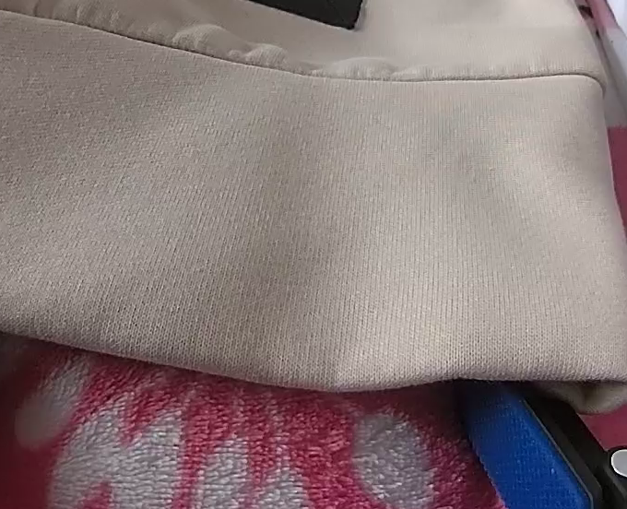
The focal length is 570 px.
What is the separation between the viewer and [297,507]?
8.8 cm

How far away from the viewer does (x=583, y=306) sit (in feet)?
0.290

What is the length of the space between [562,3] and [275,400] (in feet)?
0.451

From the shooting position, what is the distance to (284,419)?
0.096 metres

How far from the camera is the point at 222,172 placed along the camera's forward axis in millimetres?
104

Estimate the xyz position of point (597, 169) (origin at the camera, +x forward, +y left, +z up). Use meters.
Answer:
(0.110, -0.061, 0.016)

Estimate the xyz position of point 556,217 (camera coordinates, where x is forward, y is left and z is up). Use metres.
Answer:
(0.100, -0.046, 0.006)

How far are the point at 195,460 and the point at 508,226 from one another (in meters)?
0.068

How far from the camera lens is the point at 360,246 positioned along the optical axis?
0.324ft

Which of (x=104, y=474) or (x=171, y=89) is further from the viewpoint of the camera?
(x=171, y=89)

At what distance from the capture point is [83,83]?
108 mm

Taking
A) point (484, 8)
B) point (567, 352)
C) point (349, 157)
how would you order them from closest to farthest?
point (567, 352) → point (349, 157) → point (484, 8)

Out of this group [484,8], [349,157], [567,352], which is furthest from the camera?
[484,8]

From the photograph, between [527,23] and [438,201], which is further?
[527,23]

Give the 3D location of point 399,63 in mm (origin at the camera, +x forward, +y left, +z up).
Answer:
(137, -23, 47)

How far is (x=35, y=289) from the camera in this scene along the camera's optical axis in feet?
0.272

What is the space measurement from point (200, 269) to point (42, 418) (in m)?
0.038

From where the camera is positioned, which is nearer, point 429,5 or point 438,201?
point 438,201

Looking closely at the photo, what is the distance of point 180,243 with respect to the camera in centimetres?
9.3

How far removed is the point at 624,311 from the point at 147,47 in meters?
0.112

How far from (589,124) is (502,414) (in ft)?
0.228

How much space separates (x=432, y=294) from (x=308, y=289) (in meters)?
0.020

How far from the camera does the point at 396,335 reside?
0.290 ft
